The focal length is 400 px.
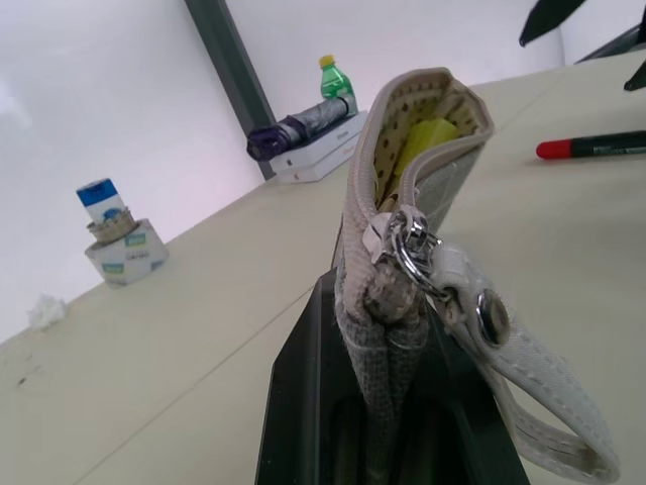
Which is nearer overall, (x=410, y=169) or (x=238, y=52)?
(x=410, y=169)

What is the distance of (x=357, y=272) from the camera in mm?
61

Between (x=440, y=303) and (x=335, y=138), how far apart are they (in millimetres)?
586

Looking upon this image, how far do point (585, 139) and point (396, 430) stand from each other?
1.251 ft

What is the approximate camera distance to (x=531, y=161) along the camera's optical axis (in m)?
0.378

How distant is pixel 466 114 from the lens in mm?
129

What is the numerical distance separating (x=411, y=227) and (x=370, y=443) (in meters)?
0.034

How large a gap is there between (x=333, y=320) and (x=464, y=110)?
9.4 centimetres

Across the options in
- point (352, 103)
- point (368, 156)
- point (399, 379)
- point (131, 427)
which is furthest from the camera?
point (352, 103)

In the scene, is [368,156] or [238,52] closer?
[368,156]

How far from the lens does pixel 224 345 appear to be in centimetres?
31.0

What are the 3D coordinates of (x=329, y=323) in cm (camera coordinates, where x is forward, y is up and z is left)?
(6.8, -1.3, -0.1)

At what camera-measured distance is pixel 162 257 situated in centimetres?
54.7

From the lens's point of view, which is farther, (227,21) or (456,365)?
(227,21)

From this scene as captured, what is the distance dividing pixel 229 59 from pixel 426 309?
97.7cm

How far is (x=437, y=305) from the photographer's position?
0.062 m

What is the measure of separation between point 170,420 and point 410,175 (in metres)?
0.236

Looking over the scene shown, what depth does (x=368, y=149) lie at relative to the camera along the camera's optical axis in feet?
0.311

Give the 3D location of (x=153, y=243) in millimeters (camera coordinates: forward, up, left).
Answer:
(541, 3, 229)

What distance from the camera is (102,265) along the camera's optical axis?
0.518m

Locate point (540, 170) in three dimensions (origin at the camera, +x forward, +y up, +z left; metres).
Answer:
(0.355, 0.067, -0.196)

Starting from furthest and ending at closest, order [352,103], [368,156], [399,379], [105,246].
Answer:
[352,103], [105,246], [368,156], [399,379]

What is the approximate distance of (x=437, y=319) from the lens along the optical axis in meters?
0.071
